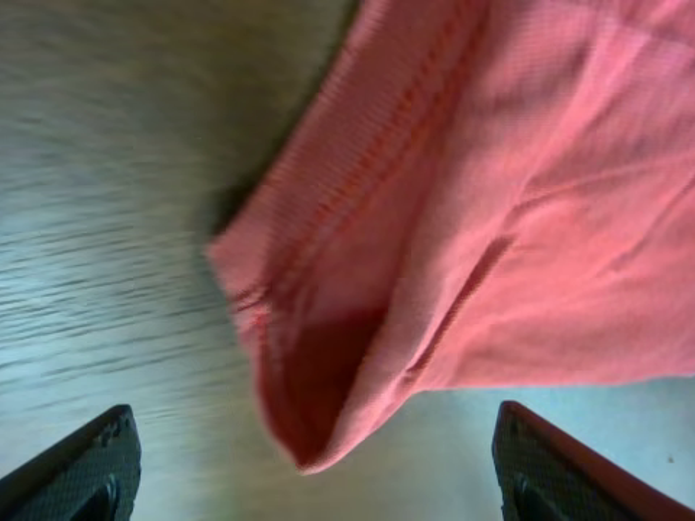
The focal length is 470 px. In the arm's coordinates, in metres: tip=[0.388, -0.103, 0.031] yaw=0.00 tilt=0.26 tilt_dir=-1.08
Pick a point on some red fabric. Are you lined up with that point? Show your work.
Red fabric: pixel (507, 226)
Going straight down, the gripper lands at: (297, 296)
Gap right in the picture ~ 0.053 m
Gap up in the picture ~ 0.019 m
Picture right, in the arm's axes = (cos(yaw), sin(yaw)) = (cos(0.00), sin(0.00)) = (1.000, 0.000)
Picture up, in the arm's axes = (-sin(yaw), cos(yaw)) = (0.000, 1.000)
Move = gap right * picture right + gap up * picture up = 0.053 * (1.000, 0.000) + 0.019 * (0.000, 1.000) = (0.053, 0.019) m
Target = tip + move = (0.388, -0.103) + (0.053, 0.019) = (0.441, -0.084) m
Distance to move = sqrt(0.053**2 + 0.019**2) = 0.056 m
Lined up (within 0.02 m)? 0.056 >= 0.02, so no
